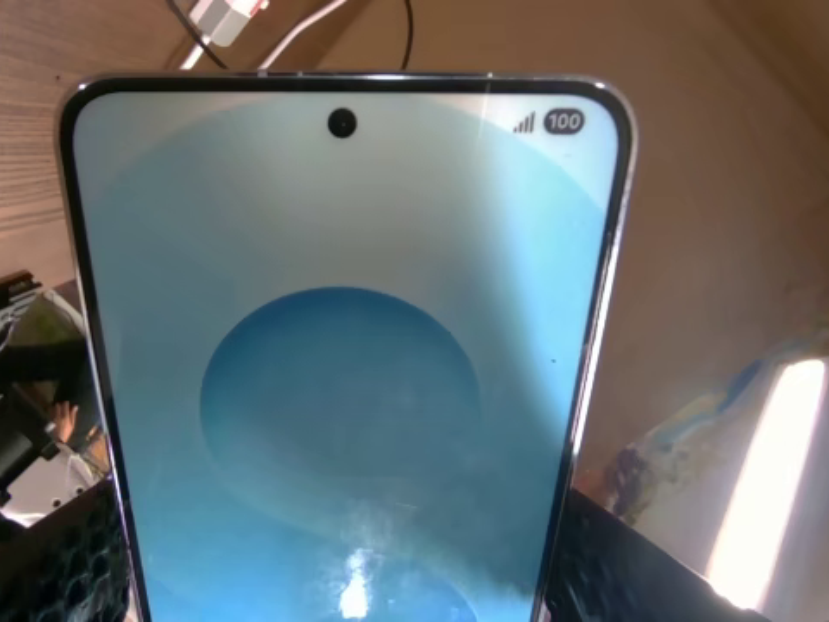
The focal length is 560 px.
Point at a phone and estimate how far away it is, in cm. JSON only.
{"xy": [346, 230], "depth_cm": 7.4}
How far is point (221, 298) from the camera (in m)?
0.077
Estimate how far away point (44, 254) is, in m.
0.580
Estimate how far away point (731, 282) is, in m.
0.822
